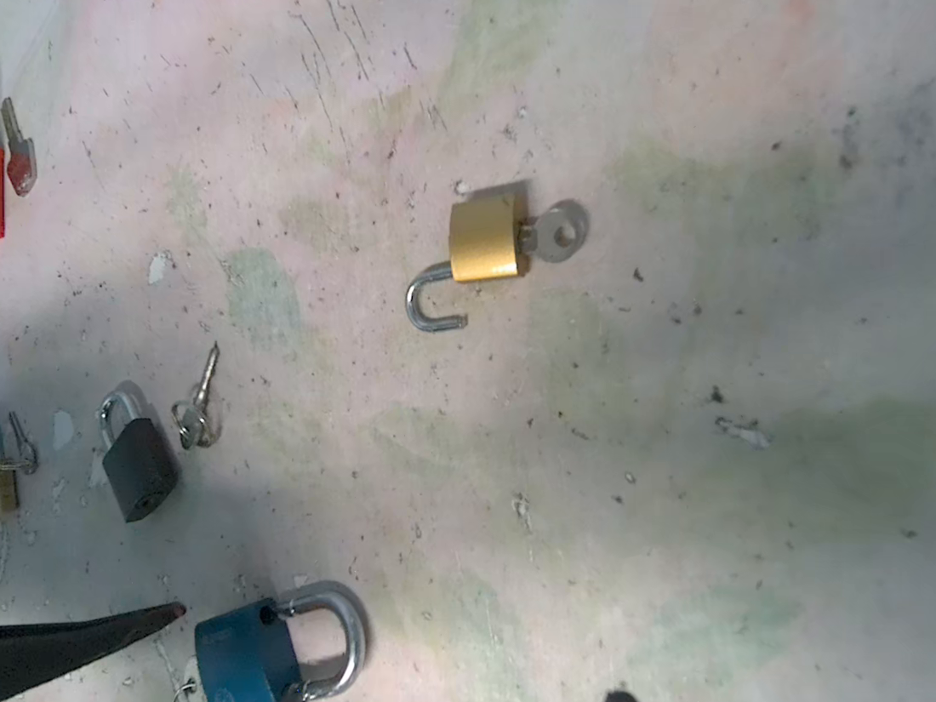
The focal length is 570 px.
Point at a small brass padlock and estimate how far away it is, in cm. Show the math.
Pixel: (499, 236)
Endpoints: (457, 203), (505, 277)
Apparent size = sqrt((505 - 457)^2 + (277 - 203)^2) = 88 px
True size: about 2.5 cm
Distance = focal length * true size / apparent size = 570 * 2.5 / 88 = 16.2 cm
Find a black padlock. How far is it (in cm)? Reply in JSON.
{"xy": [141, 466], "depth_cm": 23.3}
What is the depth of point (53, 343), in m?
0.285
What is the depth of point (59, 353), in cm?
28.2
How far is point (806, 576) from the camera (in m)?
0.130
